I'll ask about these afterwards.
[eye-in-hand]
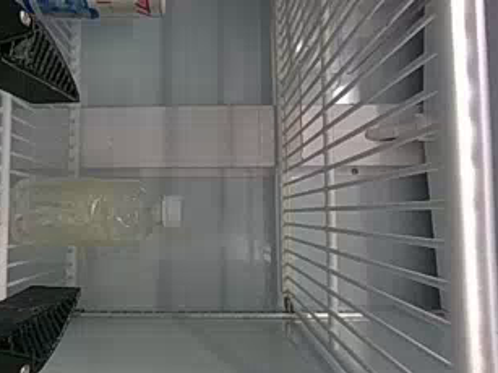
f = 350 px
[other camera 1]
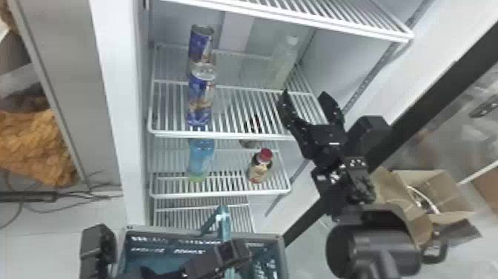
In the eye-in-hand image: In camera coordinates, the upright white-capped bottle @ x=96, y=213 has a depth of 31.0 centimeters.
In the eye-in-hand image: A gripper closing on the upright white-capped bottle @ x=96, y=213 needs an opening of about 5.9 centimeters.
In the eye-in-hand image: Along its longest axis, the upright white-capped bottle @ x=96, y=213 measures 14.7 centimeters.
